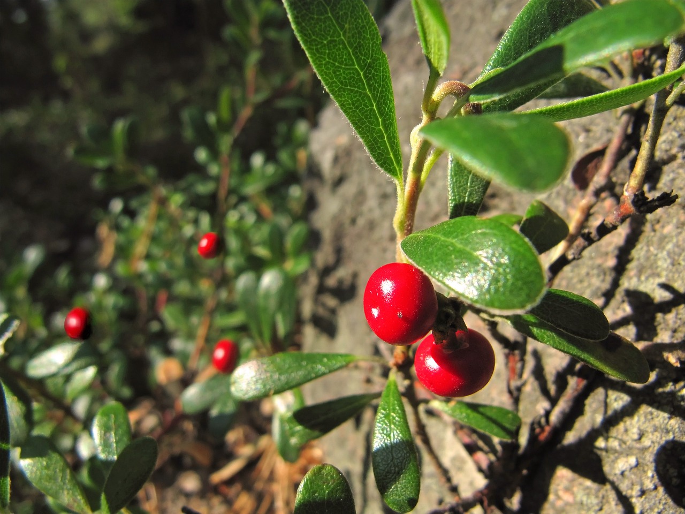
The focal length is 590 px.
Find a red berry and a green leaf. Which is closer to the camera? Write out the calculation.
Red berry: at (455, 366), depth: about 7.9 cm
Green leaf: at (505, 147), depth: about 5.4 cm
Depths: 5.4 < 7.9
Answer: green leaf
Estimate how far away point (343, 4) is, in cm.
7.4
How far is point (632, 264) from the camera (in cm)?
10.1
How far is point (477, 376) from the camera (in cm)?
7.9
